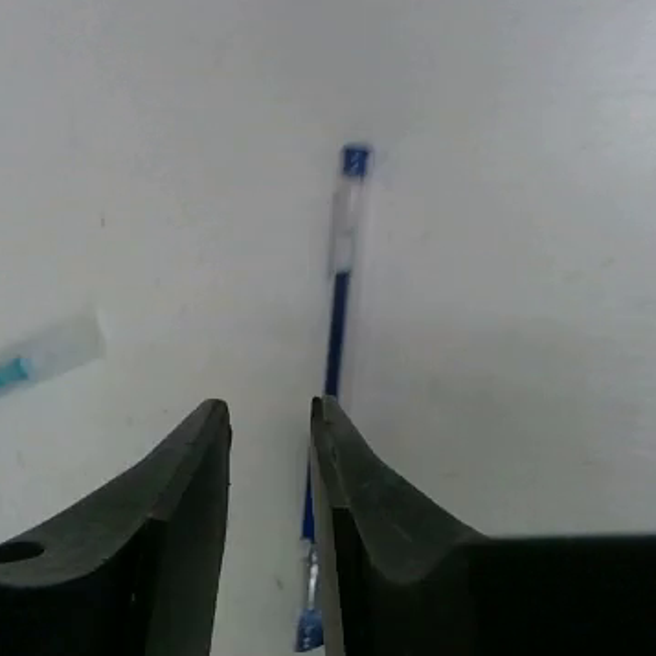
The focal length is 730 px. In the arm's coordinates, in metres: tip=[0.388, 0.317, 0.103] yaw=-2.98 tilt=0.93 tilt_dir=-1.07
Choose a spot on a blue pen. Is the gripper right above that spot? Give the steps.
Blue pen: at (355, 157)
Spot straight below the gripper: (374, 381)
Gap right in the picture ≈ -0.003 m
Gap up in the picture ≈ 0.063 m
Picture right, in the arm's axes = (cos(yaw), sin(yaw)) = (cos(-2.98), sin(-2.98)) = (-0.987, -0.161)
Picture up, in the arm's axes = (-sin(yaw), cos(yaw)) = (0.161, -0.987)
Move = gap right × picture right + gap up × picture up = -0.003 × (-0.987, -0.161) + 0.063 × (0.161, -0.987) = (0.013, -0.062) m
New position = tip + move = (0.388, 0.317) + (0.013, -0.062) = (0.401, 0.255) m
Distance to move = √(0.013² + (-0.062)²) = 0.063 m
Lined up (within 0.02 m)? 0.063 ≥ 0.02, so no
